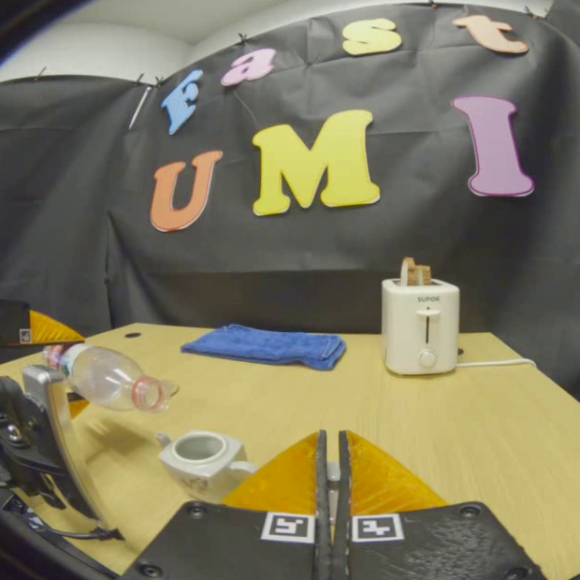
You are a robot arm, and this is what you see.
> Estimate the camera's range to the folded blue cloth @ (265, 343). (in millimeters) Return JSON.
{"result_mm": 664}
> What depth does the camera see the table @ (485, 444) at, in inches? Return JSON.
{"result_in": 11.0}
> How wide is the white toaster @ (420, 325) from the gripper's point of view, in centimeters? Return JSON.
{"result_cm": 12.8}
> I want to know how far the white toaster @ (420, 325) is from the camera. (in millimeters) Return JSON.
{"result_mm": 480}
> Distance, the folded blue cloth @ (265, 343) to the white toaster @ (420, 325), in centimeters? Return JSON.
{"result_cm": 34.5}
